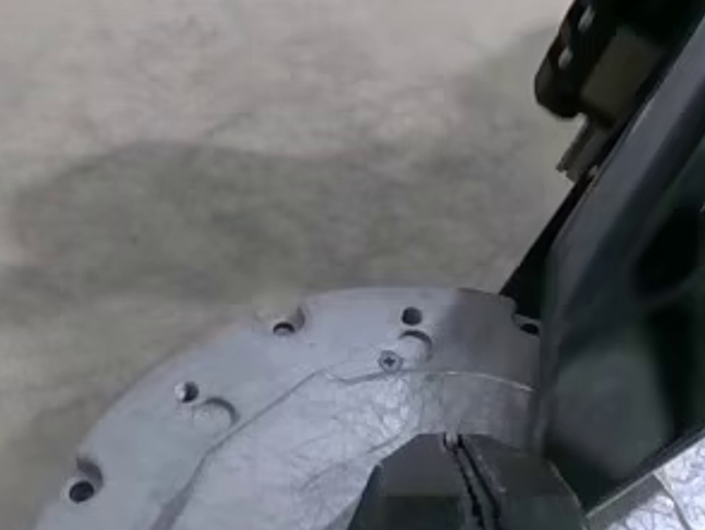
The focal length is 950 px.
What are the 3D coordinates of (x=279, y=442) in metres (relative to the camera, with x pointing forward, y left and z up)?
(0.111, 0.009, -0.021)

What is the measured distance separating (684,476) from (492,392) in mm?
26

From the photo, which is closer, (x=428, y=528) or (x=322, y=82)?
(x=428, y=528)

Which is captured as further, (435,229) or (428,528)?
(435,229)

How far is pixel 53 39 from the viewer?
0.24 metres

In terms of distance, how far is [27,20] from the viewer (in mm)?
247

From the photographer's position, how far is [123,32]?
0.814 feet

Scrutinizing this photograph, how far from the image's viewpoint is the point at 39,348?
168 millimetres

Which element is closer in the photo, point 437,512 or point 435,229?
point 437,512

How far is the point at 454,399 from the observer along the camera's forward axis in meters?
0.12

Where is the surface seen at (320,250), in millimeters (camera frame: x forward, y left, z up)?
(198, 7, 2)

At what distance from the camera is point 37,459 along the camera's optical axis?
0.15 metres

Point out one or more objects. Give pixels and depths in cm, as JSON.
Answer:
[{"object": "lid", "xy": [197, 526], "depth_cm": 10.2}]

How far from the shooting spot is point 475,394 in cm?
11.7

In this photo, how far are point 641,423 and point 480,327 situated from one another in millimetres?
32

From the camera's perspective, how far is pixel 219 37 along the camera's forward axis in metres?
0.25

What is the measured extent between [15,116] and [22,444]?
93mm
